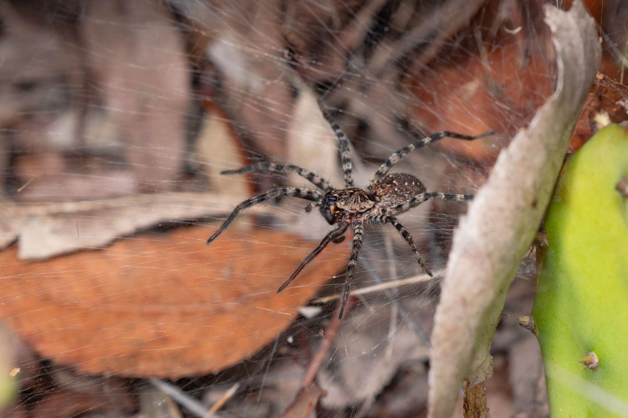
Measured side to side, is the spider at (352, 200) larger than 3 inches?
Nope.
